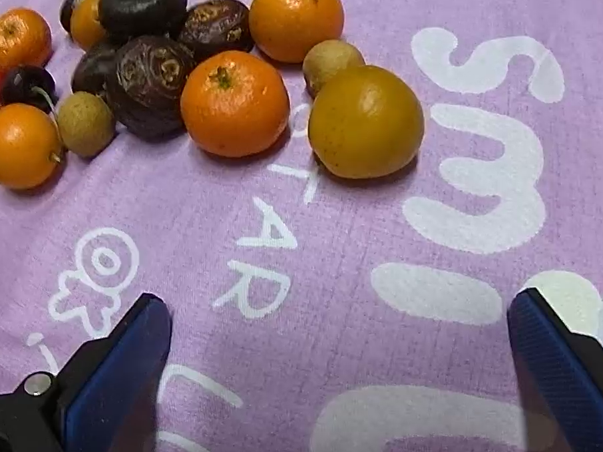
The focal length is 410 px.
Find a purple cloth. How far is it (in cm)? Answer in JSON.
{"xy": [345, 439], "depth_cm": 9.3}
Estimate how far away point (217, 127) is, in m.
0.127
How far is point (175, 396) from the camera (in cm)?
9.8
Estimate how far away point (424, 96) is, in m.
0.161
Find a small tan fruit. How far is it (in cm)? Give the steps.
Location: (333, 54)
Endpoints: (305, 77), (353, 46)
Size in pixels = sqrt((353 - 305)^2 + (77 - 46)^2) = 57 px
Actual size ≈ 2.1 cm
Depth = focal length * actual size / size in pixels = 410 * 2.1 / 57 = 15.1 cm
